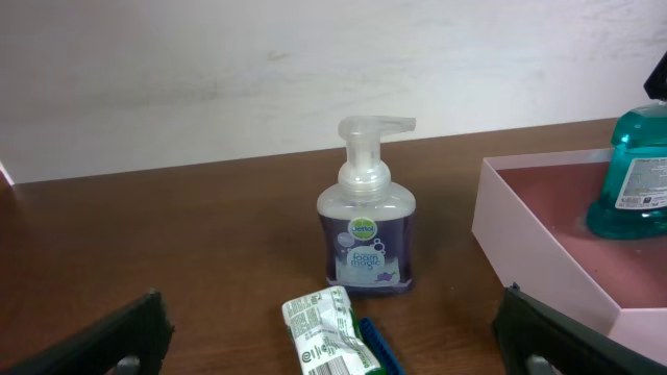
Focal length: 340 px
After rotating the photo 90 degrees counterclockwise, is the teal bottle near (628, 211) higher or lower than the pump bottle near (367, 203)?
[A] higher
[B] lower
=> A
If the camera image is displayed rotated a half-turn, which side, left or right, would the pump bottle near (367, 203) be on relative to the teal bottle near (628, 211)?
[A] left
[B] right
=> B
